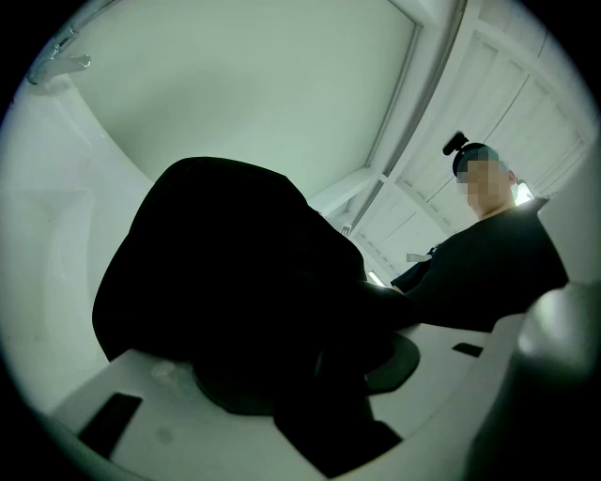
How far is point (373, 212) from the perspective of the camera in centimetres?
214.5

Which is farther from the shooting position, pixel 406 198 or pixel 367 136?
pixel 406 198

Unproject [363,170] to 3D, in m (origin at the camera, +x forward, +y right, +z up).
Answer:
(1.461, 0.718, 0.799)

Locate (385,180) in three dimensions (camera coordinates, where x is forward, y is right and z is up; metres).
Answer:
(1.520, 1.030, 0.725)

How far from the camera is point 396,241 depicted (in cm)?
215.1

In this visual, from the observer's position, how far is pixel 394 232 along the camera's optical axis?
2.08 metres

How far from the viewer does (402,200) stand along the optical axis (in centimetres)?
165.5

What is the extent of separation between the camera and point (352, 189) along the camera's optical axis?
4.535 feet

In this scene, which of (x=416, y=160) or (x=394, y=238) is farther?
(x=394, y=238)

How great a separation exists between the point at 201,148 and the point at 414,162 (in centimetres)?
193.8

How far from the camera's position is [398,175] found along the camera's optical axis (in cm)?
134.9

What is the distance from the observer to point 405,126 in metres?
0.93

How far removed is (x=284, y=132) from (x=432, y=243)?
230.9cm

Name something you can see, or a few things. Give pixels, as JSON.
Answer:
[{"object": "black cloth", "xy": [235, 282]}]

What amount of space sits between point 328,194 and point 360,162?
557 mm

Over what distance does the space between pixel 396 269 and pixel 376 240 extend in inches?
30.14

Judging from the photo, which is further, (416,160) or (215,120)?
(416,160)

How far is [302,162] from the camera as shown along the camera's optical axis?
2.819ft
